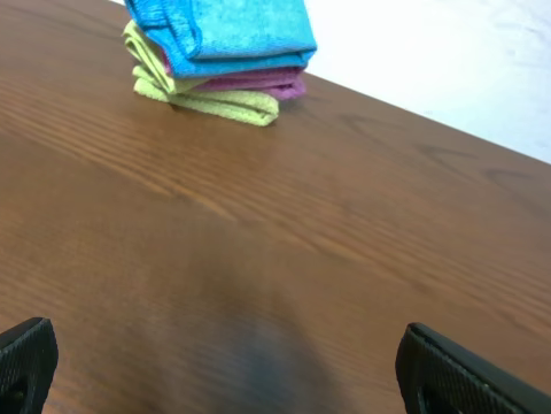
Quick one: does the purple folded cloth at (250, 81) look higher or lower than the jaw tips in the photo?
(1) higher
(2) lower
(1)
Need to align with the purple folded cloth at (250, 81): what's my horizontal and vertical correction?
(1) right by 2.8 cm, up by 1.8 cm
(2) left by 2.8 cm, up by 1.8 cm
(1)
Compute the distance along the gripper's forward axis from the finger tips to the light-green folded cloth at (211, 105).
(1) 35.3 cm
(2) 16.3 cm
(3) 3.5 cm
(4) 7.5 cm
(1)
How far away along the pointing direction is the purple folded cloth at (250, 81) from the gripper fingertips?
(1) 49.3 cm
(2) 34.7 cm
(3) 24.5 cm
(2)
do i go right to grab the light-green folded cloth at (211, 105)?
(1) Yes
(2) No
(2)
